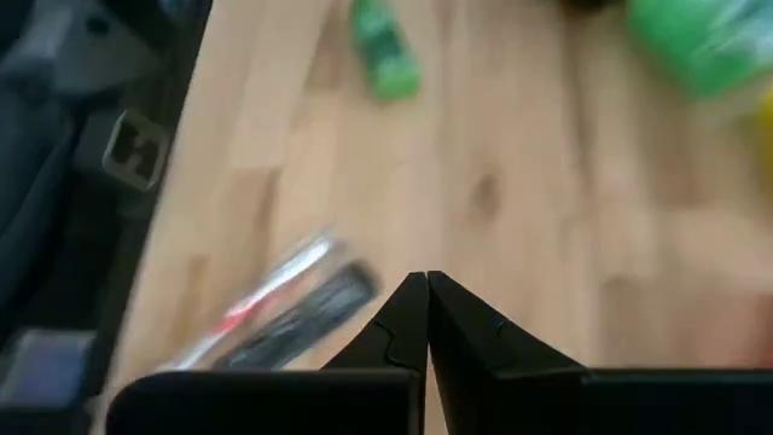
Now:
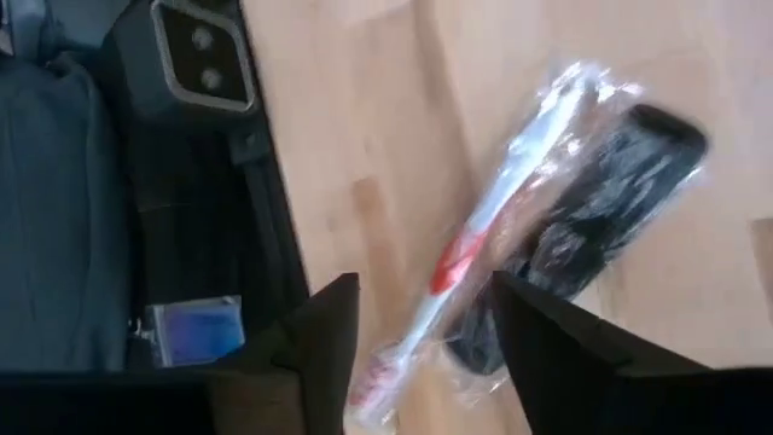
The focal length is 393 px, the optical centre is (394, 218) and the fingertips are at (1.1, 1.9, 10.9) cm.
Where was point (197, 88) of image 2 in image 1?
[122, 161]
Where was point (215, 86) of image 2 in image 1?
[134, 164]
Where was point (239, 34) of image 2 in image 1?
[165, 146]
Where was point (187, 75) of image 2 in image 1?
[120, 153]
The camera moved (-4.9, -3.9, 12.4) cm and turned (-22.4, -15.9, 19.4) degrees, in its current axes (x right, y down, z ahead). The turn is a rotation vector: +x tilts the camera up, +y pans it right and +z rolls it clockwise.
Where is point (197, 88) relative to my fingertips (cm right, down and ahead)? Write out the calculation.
In image 1: (122, 161)
Lens distortion: small, but the point shifts too little to triangulate reliably
Depth ≈ 16.9 cm
Right of the camera = (x − centre x) × depth ÷ focal length = (197 − 394) × 16.9 ÷ 393 = -8.5 cm
Down from the camera = (y − centre y) × depth ÷ focal length = (88 − 218) × 16.9 ÷ 393 = -5.6 cm
From the fingertips = (right, down, depth) − fingertips = (-8.5, -5.6, 16.9) − (1.1, 1.9, 10.9) = (-9.6, -7.5, 6.0) cm
Between the fingers? no
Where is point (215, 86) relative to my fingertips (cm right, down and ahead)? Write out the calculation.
In image 1: (134, 164)
Lens distortion: small, but the point shifts too little to triangulate reliably
Depth ≈ 17.8 cm
Right of the camera = (x − centre x) × depth ÷ focal length = (215 − 394) × 17.8 ÷ 393 = -8.1 cm
Down from the camera = (y − centre y) × depth ÷ focal length = (86 − 218) × 17.8 ÷ 393 = -6.0 cm
From the fingertips = (right, down, depth) − fingertips = (-8.1, -6.0, 17.8) − (1.1, 1.9, 10.9) = (-9.2, -7.9, 6.9) cm
Between the fingers? no
